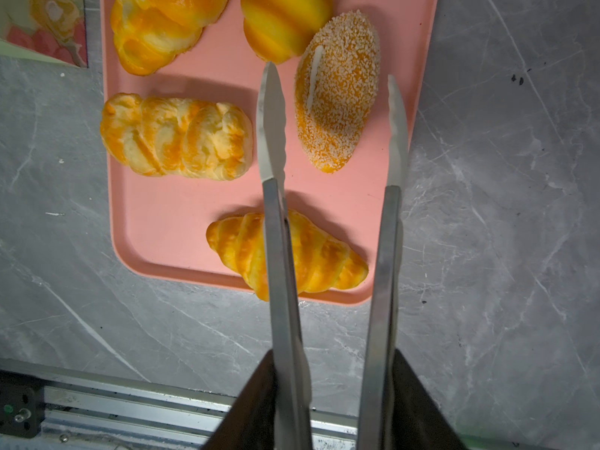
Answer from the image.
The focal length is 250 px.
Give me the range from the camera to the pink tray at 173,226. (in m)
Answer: 0.271 m.
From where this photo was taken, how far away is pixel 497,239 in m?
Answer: 0.231 m.
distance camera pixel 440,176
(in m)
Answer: 0.226 m.
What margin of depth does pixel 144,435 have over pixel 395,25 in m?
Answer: 0.136 m.
